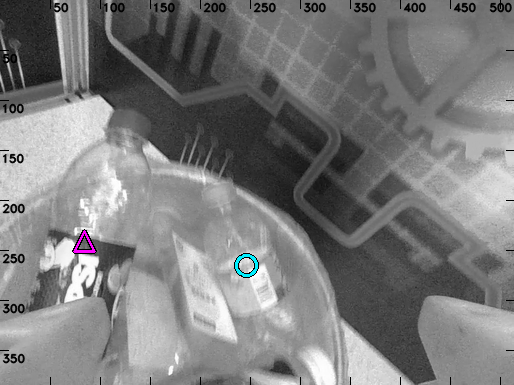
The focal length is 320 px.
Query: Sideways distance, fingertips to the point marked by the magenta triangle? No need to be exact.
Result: Left by 110 millimeters.
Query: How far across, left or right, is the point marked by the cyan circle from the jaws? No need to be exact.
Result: Left by 12 millimeters.
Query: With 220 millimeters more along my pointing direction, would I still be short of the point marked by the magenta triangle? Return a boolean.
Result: False
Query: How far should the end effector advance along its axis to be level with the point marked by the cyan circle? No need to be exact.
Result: Approx. 138 millimeters.
